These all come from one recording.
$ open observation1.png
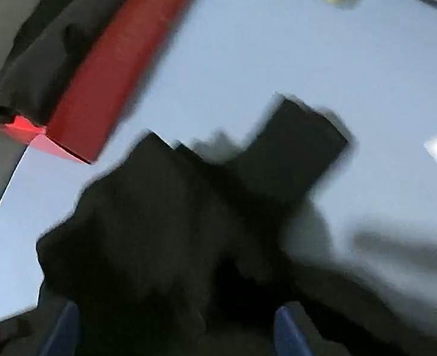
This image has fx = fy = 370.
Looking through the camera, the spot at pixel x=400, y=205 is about 221 mm away.
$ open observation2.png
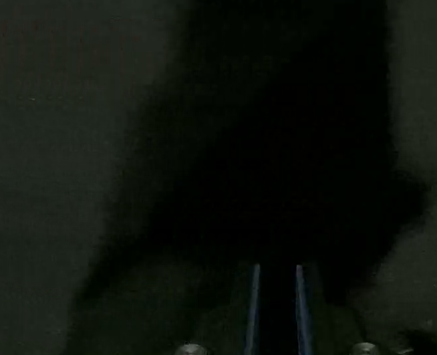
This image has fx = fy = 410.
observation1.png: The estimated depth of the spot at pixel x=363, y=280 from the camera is 215 mm.
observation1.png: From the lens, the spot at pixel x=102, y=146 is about 407 mm away.
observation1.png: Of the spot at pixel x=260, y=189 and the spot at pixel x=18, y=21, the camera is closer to the spot at pixel x=260, y=189.
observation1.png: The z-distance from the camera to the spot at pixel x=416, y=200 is 216 mm.
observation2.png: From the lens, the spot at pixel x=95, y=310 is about 121 mm away.
